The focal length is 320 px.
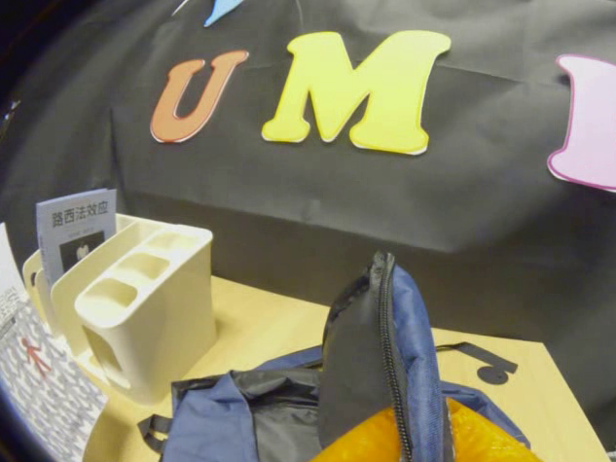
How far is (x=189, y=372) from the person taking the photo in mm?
393

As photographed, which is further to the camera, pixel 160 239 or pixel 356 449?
pixel 160 239

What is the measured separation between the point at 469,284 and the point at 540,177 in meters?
0.24

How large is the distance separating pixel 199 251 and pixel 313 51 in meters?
0.52

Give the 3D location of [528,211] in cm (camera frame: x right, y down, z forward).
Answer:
(33.8, -4.9, 41.6)

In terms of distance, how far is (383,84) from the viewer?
0.53m

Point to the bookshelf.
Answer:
(142, 308)

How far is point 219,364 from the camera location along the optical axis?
42.4 cm

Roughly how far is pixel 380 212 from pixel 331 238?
10.3cm

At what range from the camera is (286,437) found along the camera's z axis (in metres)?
0.28

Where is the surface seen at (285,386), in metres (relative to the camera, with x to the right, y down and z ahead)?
(-0.039, 0.199, 0.336)

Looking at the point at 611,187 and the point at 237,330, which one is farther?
the point at 237,330

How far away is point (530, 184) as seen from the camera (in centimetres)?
40.7

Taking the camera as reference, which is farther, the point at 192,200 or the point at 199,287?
the point at 192,200

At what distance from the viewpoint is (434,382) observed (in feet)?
0.36

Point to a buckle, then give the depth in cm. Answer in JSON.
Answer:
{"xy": [488, 367], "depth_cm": 41.2}

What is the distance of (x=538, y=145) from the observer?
1.288 feet

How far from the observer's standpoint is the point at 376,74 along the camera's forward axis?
53.8 cm

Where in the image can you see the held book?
(35,367)

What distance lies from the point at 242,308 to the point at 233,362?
18.1 cm
